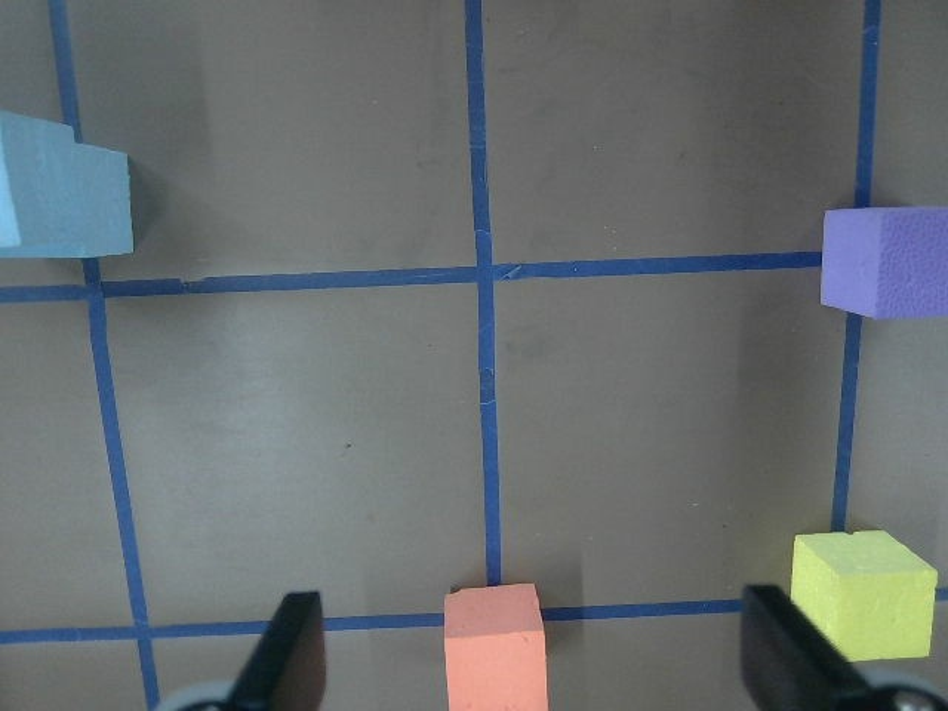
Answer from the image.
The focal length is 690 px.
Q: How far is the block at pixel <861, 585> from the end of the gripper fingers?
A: 13.4 inches.
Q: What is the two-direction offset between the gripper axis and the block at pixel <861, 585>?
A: Right by 8.5 inches, down by 4.1 inches.
